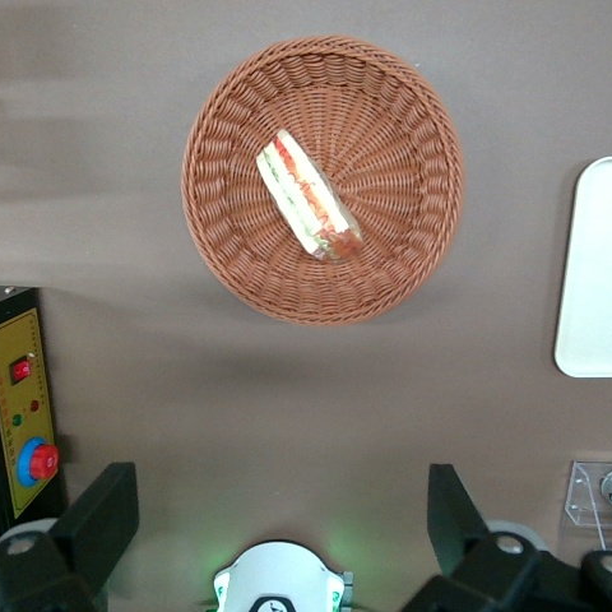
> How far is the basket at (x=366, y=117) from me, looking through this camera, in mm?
528 mm
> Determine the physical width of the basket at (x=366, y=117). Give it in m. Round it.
0.29 m
